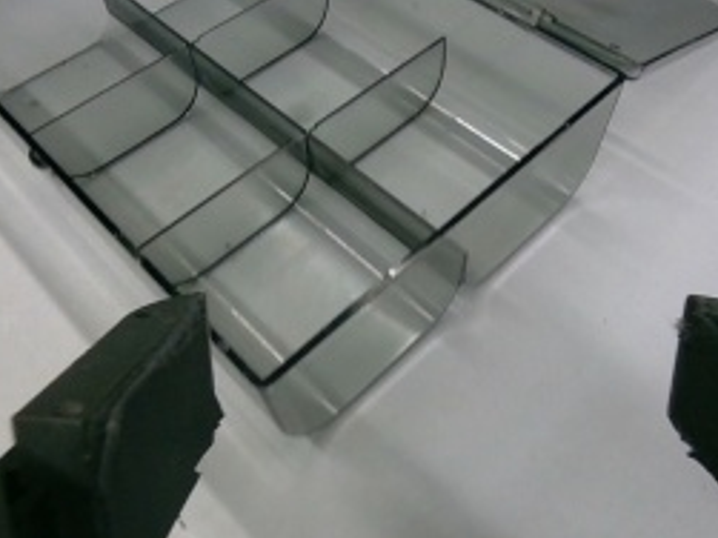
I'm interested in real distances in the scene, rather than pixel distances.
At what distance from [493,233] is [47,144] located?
158 mm

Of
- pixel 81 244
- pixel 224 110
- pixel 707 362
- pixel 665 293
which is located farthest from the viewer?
pixel 224 110

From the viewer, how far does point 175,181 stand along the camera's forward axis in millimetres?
208

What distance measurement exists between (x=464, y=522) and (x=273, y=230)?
10.2cm

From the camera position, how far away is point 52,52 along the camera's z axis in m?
0.25

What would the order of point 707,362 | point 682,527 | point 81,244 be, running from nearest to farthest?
point 707,362, point 682,527, point 81,244

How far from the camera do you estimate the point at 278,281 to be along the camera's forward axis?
7.24 inches

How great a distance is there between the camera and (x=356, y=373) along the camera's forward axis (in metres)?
0.15

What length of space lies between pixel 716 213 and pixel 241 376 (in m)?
0.15

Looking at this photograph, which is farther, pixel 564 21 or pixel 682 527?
pixel 564 21

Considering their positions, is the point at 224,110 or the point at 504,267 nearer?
the point at 504,267

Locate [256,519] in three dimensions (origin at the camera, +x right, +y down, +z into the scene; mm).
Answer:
(-24, 60, 147)

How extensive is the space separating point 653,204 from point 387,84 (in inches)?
3.60

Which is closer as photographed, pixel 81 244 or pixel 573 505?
pixel 573 505

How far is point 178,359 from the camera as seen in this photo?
82 millimetres

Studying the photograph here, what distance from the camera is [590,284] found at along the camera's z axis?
0.18 metres

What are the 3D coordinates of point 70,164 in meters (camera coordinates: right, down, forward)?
(-0.096, -0.035, 0.214)

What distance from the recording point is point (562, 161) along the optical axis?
0.534 ft

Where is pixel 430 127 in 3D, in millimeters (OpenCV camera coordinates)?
(25, -48, 213)

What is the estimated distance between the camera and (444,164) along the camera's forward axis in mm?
204

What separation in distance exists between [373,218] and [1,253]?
11.6 cm

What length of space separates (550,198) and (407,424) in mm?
76

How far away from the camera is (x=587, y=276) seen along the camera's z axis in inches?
7.01
